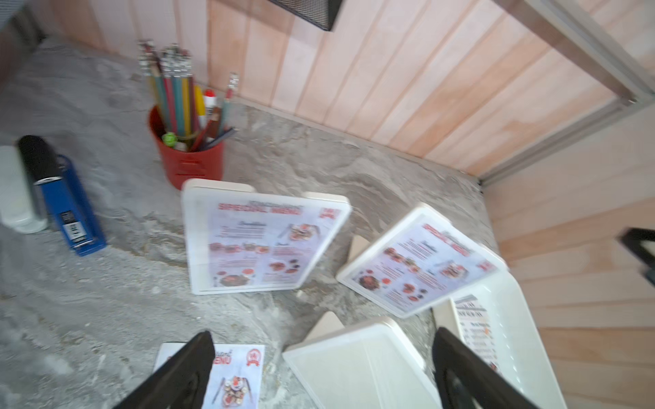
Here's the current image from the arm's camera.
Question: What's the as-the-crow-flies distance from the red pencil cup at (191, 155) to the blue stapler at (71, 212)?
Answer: roughly 15.9 cm

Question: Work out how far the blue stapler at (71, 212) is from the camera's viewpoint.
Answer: roughly 28.8 cm

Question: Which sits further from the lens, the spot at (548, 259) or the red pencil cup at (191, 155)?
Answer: the spot at (548, 259)

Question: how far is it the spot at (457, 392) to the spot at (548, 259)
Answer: roughly 79.1 cm

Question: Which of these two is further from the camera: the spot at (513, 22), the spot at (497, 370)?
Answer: the spot at (497, 370)

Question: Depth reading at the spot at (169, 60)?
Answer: roughly 25.1 cm

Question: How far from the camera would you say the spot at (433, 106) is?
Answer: roughly 55.8 cm

